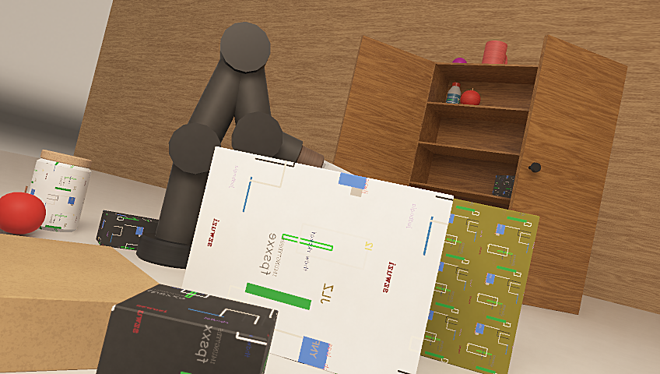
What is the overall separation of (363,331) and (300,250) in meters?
0.087

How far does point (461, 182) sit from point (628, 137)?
1.253 m

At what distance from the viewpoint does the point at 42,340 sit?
0.284 meters

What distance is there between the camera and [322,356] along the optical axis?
0.403 m

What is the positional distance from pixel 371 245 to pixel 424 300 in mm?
63

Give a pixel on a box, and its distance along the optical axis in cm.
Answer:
(322,259), 41.1 cm

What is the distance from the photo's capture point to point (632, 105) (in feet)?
7.929

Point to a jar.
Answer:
(61, 188)

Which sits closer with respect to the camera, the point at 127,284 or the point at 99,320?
the point at 99,320

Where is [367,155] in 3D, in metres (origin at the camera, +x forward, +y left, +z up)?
(1.600, -0.128, 0.107)

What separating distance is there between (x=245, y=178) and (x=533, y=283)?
1088 millimetres

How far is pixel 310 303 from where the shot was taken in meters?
0.409

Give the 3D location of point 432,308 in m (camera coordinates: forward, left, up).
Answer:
(0.522, -0.113, -0.134)

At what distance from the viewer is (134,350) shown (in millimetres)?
209

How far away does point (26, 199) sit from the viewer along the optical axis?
2.201 ft

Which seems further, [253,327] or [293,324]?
[293,324]

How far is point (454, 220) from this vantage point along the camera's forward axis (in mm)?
525

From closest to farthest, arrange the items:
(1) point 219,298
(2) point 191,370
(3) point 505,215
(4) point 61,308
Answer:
(2) point 191,370, (1) point 219,298, (4) point 61,308, (3) point 505,215

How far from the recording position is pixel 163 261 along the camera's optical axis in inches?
27.10
